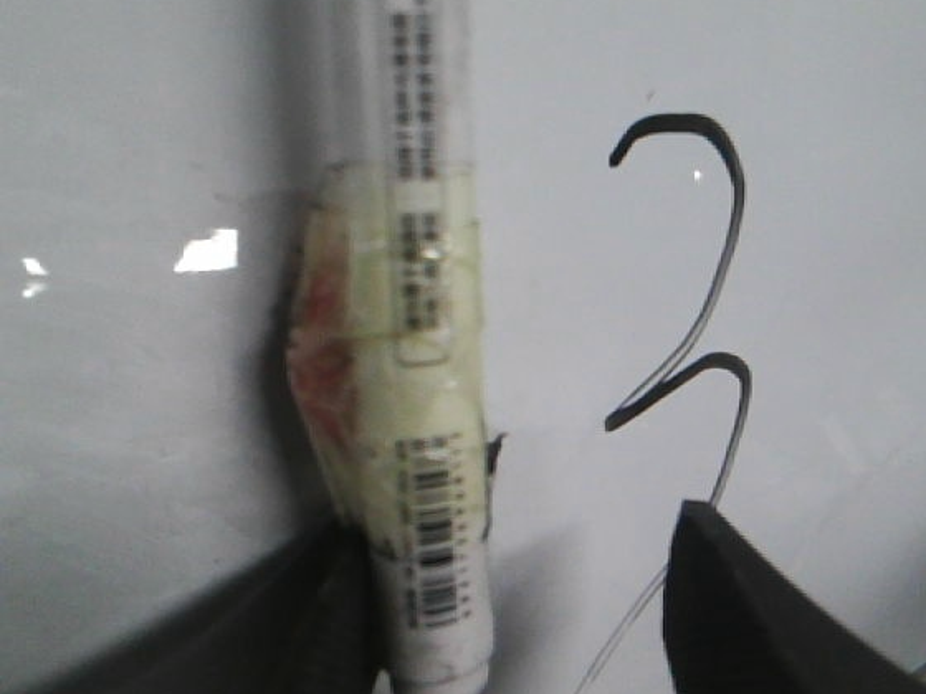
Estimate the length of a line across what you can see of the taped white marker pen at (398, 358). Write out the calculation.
Actual span ≈ 2.1 cm
Opposite edges: (288, 363), (479, 355)
Span in pixels = √((479 - 288)² + (363 - 355)²) = 191 px
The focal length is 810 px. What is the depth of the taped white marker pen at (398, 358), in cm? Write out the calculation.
Depth = focal length × actual span / span in pixels = 810 × 2.1 / 191 = 8.9 cm
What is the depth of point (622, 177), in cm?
12.6
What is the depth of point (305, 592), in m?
0.090
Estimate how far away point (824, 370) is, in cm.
17.1
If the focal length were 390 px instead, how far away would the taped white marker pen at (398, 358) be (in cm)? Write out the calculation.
Depth = focal length × actual span / span in pixels = 390 × 2.1 / 191 = 4.3 cm
